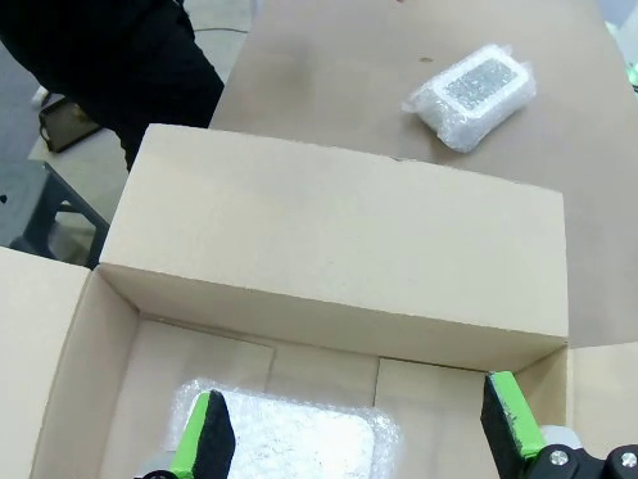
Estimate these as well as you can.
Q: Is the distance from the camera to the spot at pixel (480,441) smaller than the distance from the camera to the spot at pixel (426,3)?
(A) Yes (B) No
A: A
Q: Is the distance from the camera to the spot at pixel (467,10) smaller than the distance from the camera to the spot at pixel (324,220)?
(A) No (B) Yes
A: A
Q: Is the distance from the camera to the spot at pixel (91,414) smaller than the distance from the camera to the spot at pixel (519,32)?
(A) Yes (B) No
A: A
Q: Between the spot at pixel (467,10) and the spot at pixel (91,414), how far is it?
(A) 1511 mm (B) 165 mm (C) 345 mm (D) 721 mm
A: D
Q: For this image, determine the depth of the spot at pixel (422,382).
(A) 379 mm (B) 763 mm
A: A
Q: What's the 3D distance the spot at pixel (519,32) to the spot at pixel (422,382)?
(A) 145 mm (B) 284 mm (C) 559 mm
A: C
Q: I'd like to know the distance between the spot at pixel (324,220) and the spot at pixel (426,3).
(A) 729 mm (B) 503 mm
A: B
